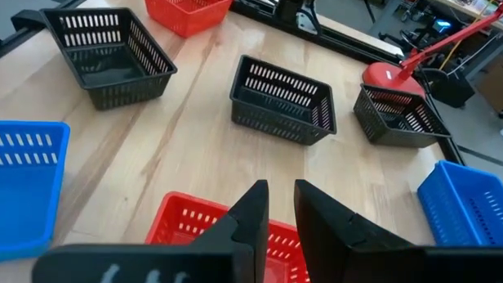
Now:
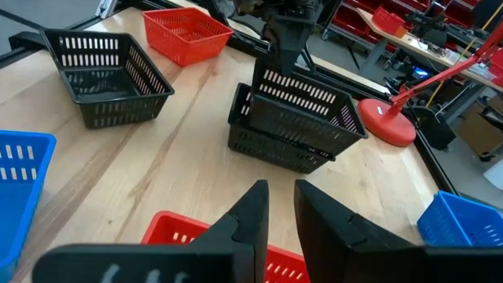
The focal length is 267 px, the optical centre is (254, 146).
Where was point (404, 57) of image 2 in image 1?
[425, 6]
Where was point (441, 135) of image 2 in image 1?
[458, 93]
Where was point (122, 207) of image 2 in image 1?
[136, 184]
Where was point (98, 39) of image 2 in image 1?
[98, 16]
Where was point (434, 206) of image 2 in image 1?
[435, 176]
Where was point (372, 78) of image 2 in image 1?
[388, 33]
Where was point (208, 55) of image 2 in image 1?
[210, 23]
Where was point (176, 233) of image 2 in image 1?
[185, 210]
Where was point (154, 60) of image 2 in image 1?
[156, 34]
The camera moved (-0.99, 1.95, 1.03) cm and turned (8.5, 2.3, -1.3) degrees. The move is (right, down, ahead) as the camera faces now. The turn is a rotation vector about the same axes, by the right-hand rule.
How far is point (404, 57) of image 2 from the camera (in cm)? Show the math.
Match in image 1: (425, 6)
Lens distortion: small
With the camera's turn undone = (425, 6) rotated by (-8.5, -2.3, 1.3) degrees = (403, 59)
Shift in y = 59 - 57 = 2 px, too small to triangulate
Estimated depth ≈ 345.8 cm
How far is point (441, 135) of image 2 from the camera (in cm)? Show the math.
Match in image 1: (458, 93)
Lens distortion: small
With the camera's turn undone = (458, 93) rotated by (-8.5, -2.3, 1.3) degrees = (439, 138)
Shift in y = 138 - 135 = 3 px, too small to triangulate
Estimated depth ≈ 263.7 cm
